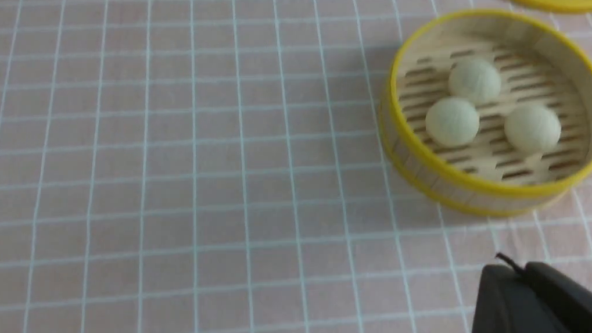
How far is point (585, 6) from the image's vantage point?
638 mm

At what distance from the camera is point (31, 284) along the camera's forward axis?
0.477 metres

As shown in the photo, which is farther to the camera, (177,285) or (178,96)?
(178,96)

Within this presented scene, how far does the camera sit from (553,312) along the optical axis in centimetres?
9.4

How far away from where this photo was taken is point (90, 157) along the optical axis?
1.763ft

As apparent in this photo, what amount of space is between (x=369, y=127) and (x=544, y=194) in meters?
0.188

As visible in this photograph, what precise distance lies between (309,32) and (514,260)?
13.40 inches

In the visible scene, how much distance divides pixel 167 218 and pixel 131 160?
0.246 feet

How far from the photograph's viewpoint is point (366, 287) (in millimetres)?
489

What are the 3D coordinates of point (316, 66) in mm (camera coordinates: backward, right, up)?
(-603, 24, 115)

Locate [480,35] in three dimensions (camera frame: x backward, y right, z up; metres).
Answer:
(-0.570, 0.201, 0.143)

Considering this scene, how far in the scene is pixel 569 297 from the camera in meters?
0.096

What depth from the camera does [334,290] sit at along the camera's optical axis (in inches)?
19.13

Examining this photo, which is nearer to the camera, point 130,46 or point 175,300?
point 175,300

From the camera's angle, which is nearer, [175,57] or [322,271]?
[322,271]

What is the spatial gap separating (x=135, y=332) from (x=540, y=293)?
424mm

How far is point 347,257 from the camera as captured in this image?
501 millimetres

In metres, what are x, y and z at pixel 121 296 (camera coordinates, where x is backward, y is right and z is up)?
(-0.475, -0.156, -0.117)

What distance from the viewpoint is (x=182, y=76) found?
0.587m

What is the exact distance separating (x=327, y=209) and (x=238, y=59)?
0.681 ft

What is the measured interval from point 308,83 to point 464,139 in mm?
188
